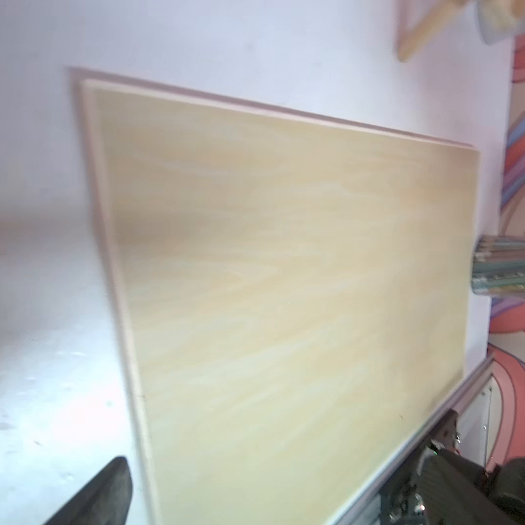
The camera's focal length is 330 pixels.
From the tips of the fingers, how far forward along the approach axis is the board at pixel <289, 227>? 143 millimeters
